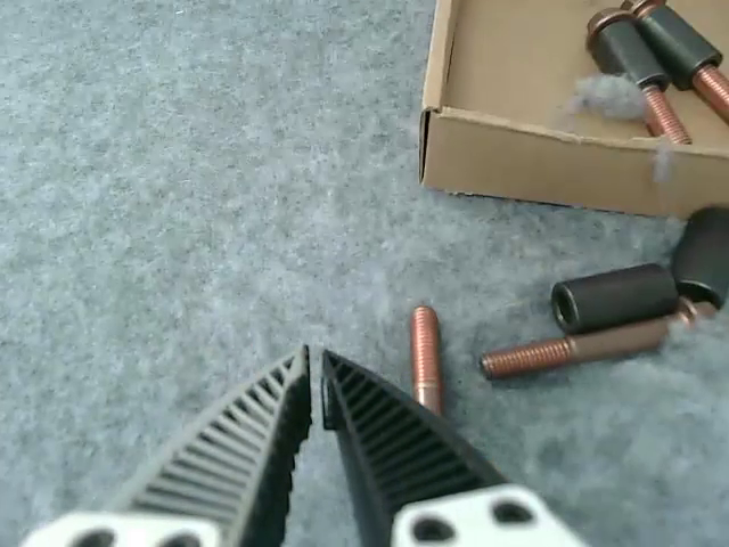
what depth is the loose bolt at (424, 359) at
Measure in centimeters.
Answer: About 16.2 cm
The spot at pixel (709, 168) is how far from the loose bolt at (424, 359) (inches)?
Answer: About 4.1 in
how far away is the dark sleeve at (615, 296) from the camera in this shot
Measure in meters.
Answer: About 0.159 m
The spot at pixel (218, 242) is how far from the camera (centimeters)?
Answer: About 19.8 cm
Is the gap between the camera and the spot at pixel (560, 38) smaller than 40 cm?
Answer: Yep
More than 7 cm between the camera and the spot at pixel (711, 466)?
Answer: Yep
